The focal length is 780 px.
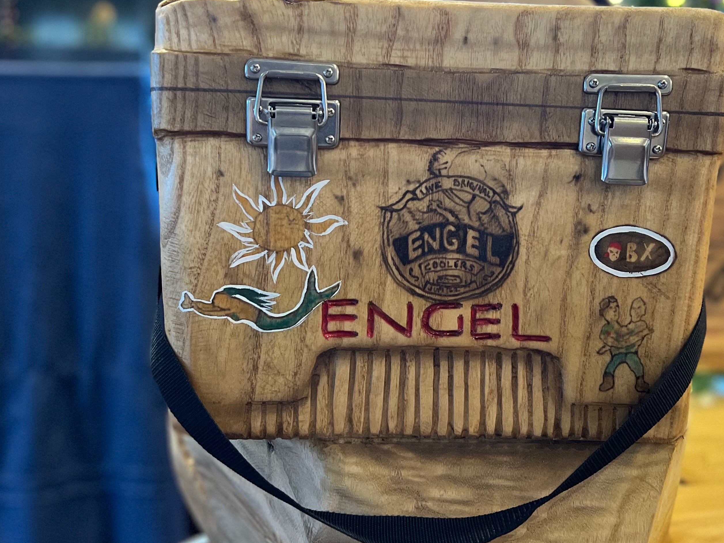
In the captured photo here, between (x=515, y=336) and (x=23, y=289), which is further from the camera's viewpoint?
(x=23, y=289)

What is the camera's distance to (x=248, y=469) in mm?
517

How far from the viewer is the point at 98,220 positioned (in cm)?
126

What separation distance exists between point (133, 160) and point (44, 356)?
1.11 feet

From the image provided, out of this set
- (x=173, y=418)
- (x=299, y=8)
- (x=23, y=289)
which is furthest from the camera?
(x=23, y=289)

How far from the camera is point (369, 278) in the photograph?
0.50 m

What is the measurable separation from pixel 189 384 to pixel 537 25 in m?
0.31

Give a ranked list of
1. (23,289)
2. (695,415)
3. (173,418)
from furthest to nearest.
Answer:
(23,289)
(695,415)
(173,418)

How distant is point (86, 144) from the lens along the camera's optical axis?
4.16ft

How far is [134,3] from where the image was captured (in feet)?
6.87

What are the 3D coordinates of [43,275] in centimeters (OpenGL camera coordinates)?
(-50, 0, -124)

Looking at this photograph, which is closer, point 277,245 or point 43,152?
point 277,245

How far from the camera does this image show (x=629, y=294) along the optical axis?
504 millimetres

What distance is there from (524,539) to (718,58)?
13.6 inches

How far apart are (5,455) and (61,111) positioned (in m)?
0.55

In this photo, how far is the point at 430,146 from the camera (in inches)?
19.1

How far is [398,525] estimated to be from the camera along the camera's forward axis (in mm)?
523

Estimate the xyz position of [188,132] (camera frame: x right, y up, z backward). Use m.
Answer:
(-0.11, 0.09, -0.48)

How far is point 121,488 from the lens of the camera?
130cm

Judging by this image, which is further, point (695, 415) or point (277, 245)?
point (695, 415)

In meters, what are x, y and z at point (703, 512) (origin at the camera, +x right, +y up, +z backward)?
(0.32, -0.22, -0.71)

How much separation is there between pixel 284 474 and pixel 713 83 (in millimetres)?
407

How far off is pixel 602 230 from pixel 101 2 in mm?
1938
